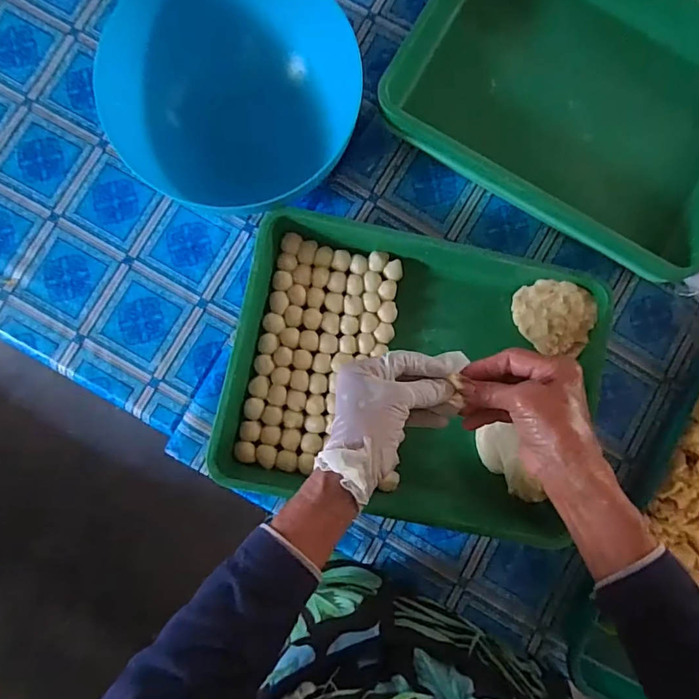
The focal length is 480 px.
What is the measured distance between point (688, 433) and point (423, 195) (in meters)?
0.367

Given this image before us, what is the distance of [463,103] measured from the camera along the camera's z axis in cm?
50.1

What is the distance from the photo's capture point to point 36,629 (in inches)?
48.36

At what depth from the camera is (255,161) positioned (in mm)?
508

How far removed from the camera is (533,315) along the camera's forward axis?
1.586 ft

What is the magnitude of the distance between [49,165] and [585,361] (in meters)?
0.612

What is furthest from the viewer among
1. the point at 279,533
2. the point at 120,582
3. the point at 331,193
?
the point at 120,582

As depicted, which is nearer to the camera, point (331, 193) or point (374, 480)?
point (374, 480)

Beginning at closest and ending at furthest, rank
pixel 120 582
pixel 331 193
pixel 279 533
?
pixel 279 533
pixel 331 193
pixel 120 582

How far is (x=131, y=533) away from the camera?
1.424 m

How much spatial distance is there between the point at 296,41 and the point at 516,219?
28.7 cm

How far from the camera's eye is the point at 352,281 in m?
0.490

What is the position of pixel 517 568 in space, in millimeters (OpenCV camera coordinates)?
(174, 225, 483)

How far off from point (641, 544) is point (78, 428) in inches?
55.42

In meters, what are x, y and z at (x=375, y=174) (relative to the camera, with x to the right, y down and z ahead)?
(0.029, -0.189, 0.514)

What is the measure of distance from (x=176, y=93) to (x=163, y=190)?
0.094 m

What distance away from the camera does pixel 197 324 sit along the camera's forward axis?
53.6cm

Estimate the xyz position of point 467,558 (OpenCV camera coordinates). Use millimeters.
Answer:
(121, 213, 483)

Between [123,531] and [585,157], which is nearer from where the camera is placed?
[585,157]

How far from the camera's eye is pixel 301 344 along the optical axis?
48.7 cm

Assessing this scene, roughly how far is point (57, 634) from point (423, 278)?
1.368 m

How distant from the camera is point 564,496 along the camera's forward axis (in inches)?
13.18

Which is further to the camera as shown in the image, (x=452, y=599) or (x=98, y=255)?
(x=98, y=255)
